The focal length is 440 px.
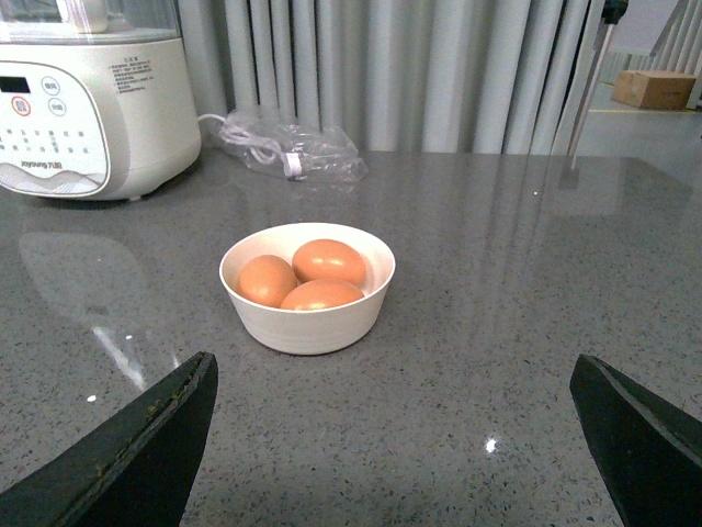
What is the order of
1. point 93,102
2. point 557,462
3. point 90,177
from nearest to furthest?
point 557,462 < point 93,102 < point 90,177

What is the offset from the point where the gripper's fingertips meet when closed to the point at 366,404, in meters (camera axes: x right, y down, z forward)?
(0.001, 0.056, 0.153)

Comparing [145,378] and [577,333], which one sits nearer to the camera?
[145,378]

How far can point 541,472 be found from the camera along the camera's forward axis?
21.7 cm

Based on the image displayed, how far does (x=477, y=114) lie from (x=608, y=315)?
0.467m

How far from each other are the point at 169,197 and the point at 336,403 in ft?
1.238

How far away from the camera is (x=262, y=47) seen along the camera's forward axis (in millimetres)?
629

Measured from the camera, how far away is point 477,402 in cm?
25.6

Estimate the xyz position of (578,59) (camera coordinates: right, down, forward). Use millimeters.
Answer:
(334, -308, 637)

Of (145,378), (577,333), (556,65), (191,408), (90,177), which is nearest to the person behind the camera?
(191,408)

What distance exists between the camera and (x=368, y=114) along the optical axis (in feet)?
2.298

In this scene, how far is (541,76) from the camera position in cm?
64.2

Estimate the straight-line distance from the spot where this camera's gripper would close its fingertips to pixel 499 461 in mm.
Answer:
159

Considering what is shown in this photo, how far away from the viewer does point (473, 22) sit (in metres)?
0.612

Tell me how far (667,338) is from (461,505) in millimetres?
212

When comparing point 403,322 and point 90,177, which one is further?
point 90,177

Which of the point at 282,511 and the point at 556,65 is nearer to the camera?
the point at 282,511

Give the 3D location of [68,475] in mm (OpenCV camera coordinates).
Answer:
(-41, 30, 62)

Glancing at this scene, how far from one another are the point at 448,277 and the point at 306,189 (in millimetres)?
249

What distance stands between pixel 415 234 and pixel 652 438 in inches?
14.82

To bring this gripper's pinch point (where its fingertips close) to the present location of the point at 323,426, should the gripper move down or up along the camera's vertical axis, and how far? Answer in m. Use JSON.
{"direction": "down", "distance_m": 0.064}

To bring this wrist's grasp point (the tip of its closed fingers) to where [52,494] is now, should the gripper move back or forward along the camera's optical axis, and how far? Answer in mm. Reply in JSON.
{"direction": "back", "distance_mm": 42}

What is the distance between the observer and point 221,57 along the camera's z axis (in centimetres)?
65.6

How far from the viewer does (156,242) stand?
42.5cm

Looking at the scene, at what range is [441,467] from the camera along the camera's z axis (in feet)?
0.720

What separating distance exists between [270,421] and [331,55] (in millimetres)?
551

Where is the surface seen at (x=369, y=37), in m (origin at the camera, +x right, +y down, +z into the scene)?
(0.025, -0.339, 0.638)
